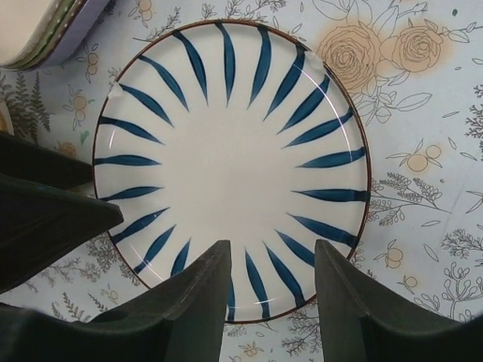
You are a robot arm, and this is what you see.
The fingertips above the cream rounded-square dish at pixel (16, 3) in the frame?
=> No.
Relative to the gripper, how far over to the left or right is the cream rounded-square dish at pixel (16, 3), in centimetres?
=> Left 19.4cm.
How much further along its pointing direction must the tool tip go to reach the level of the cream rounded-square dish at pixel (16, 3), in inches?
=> 8.1in.
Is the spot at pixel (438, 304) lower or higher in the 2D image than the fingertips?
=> Lower.
